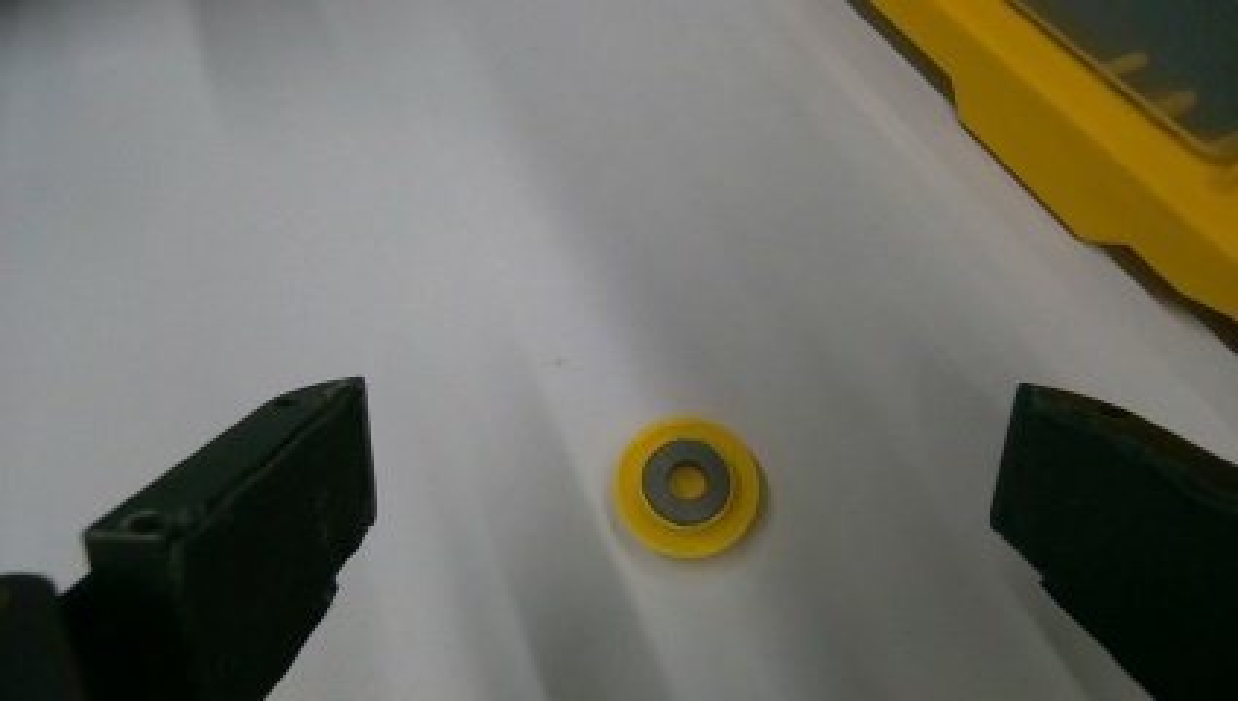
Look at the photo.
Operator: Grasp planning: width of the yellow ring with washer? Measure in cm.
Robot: 3.0
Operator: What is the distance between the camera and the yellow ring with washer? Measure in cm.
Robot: 13.0
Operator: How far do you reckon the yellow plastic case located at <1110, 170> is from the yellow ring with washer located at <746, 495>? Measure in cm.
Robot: 11.4
